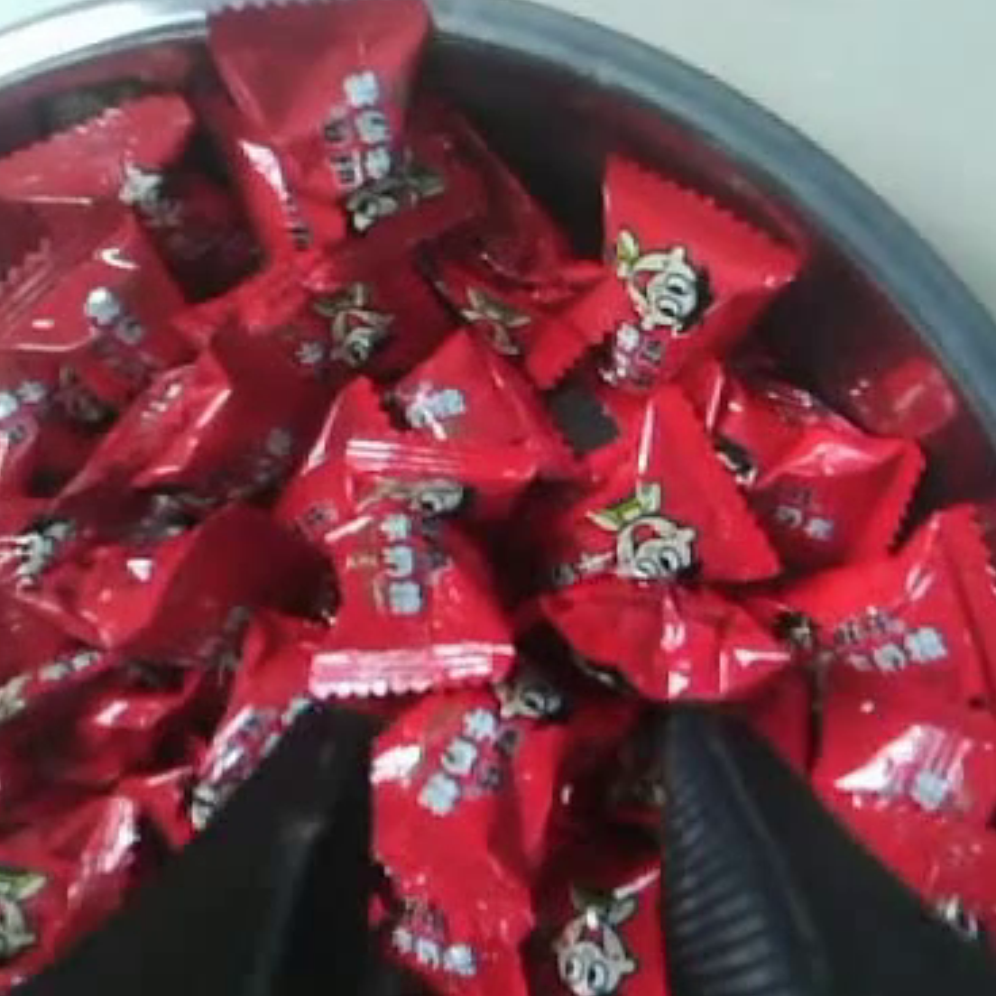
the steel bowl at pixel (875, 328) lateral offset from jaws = right by 49 millimeters
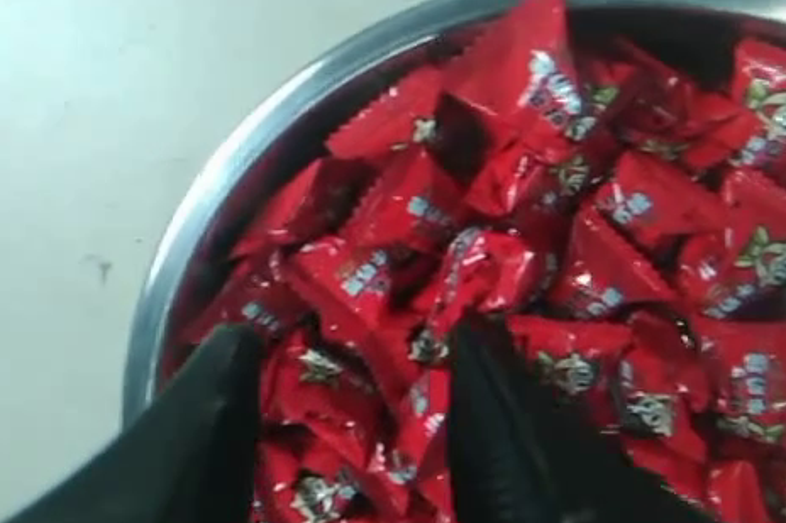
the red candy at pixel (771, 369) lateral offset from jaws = right by 97 millimeters
